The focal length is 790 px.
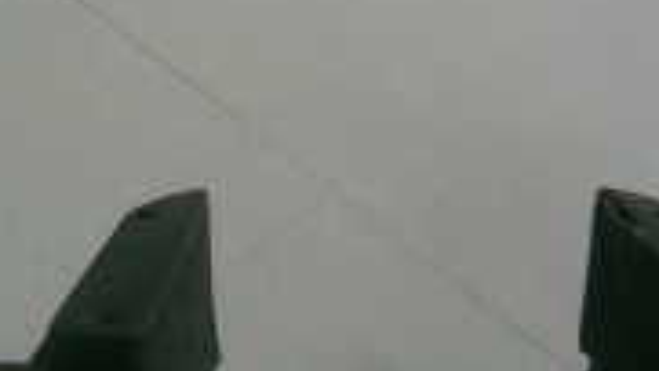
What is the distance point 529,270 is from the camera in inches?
6.24

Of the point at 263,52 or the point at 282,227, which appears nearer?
the point at 282,227

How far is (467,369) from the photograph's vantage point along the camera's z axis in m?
0.145

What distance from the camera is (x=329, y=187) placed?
0.172 meters

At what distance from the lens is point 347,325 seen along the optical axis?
151 mm

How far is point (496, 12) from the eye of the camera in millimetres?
209

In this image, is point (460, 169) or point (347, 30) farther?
point (347, 30)

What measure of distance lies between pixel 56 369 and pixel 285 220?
0.098 metres

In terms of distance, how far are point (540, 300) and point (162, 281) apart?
9.6cm

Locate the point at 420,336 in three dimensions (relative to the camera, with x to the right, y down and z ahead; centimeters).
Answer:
(1.7, 2.9, 14.9)

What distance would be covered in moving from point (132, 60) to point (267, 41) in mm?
34

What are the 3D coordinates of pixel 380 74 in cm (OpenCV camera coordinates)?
(1.3, -2.7, 19.5)

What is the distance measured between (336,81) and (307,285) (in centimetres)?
5.8

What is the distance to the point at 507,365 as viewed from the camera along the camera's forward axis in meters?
0.146

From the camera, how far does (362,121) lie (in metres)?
0.185

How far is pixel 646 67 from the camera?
196mm

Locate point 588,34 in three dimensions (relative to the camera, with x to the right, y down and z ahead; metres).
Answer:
(0.066, -0.039, 0.204)

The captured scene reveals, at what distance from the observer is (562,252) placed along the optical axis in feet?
0.530

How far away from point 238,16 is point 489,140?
0.075 m

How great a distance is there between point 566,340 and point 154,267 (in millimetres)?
95

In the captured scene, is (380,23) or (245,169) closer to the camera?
(245,169)
